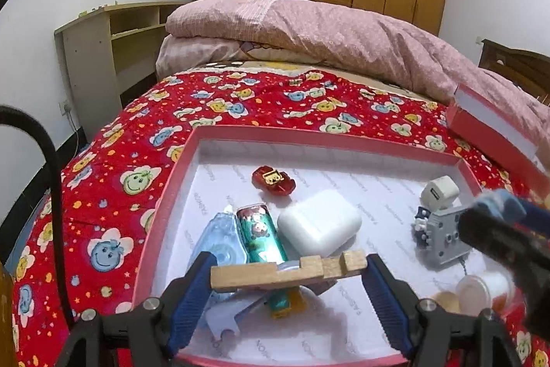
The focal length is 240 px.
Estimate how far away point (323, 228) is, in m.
0.148
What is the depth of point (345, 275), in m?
0.107
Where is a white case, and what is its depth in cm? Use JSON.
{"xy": [320, 223], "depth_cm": 15.1}
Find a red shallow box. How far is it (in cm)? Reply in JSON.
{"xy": [472, 116], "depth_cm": 30.4}
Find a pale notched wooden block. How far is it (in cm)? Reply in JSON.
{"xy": [253, 276], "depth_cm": 10.5}
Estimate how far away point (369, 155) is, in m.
0.212
